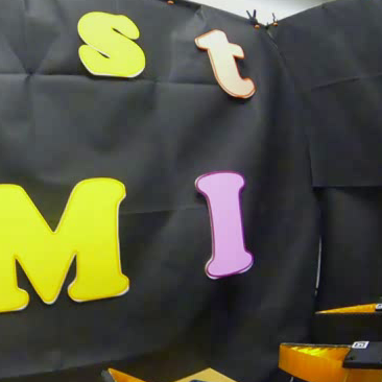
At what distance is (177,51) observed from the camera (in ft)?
2.85

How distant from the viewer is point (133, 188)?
69.5cm

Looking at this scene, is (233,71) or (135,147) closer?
(135,147)

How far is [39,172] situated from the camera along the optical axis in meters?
0.57

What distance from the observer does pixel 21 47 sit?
60.7 cm

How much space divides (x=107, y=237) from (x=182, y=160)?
286 millimetres

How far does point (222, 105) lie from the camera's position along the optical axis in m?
0.92

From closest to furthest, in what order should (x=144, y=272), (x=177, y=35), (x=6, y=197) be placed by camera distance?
(x=6, y=197)
(x=144, y=272)
(x=177, y=35)

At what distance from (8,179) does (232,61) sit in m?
0.76

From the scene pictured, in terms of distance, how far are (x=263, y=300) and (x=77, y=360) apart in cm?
56.6

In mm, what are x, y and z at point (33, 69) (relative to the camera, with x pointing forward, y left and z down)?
(609, 300, -307)

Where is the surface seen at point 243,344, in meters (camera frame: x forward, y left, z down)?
(0.881, -0.198, 0.472)

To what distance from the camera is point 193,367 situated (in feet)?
2.54

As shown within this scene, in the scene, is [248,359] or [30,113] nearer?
[30,113]

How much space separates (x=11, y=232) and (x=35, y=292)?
0.452 ft

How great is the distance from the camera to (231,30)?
3.121 ft

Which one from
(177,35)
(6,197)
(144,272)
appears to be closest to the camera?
(6,197)

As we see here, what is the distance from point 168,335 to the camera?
71.4 cm

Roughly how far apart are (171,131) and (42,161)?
1.100ft

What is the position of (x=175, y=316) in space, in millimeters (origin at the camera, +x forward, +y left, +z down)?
(732, 17, 325)

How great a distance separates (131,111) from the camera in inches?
29.06

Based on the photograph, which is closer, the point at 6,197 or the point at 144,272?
the point at 6,197

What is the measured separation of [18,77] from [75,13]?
30.0 cm
